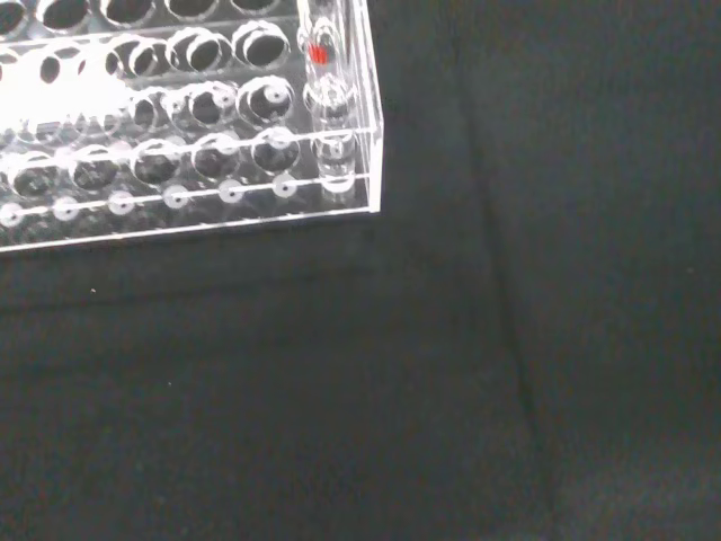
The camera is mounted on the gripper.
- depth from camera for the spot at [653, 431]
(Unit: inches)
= 10.9
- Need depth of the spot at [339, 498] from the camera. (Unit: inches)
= 10.5
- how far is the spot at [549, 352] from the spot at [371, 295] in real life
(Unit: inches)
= 3.1
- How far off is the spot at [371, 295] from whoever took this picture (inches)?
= 11.6
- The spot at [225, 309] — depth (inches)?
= 11.5
